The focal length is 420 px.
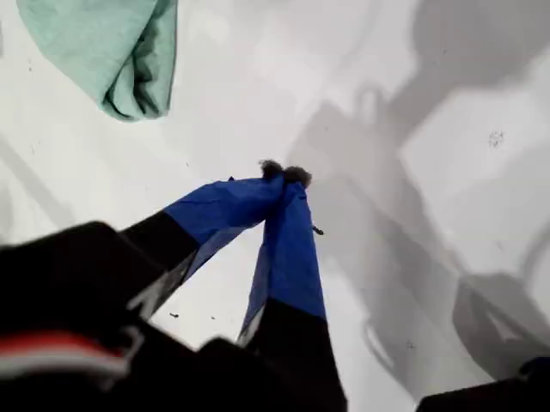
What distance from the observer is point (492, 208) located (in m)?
0.17

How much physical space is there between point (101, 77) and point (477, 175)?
0.861 feet

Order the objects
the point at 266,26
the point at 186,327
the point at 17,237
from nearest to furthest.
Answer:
1. the point at 266,26
2. the point at 186,327
3. the point at 17,237

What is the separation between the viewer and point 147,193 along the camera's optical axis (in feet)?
1.07

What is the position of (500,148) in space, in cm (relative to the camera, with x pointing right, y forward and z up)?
(9.1, 17.0, 2.3)

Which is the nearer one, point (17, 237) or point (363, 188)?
point (363, 188)

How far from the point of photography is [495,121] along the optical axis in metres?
0.17

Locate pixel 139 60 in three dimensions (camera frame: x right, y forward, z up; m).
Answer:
(-0.091, 0.291, 0.100)

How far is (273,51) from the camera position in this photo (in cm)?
23.2

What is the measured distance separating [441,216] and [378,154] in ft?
0.13

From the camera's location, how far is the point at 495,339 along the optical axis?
18.1 centimetres

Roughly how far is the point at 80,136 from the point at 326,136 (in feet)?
0.82

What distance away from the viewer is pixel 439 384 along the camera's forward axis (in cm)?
20.3

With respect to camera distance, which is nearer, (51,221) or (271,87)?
(271,87)

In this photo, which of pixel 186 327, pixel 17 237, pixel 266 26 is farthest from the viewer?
pixel 17 237

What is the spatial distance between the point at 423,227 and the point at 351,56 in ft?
0.29

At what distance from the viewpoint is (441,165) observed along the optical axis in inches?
7.30

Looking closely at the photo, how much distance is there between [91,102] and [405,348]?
30.0cm

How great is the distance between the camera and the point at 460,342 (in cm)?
19.2

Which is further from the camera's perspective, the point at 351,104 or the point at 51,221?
the point at 51,221

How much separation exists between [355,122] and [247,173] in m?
0.08

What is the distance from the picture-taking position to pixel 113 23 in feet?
0.94

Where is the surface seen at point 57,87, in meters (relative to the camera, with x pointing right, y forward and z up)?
(-0.192, 0.380, 0.107)
